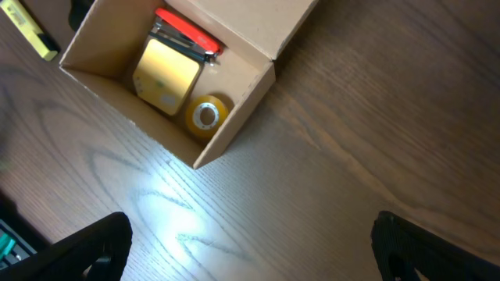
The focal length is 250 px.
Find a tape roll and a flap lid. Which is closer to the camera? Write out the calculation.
Tape roll: at (204, 128), depth ≈ 33.8 cm
Flap lid: at (264, 20), depth ≈ 23.6 cm
Comparison: 23.6 < 33.8
Answer: flap lid
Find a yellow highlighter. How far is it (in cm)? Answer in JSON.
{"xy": [41, 41], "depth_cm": 36.5}
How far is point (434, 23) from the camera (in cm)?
30.7
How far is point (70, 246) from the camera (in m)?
0.068
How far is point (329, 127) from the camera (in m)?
0.333
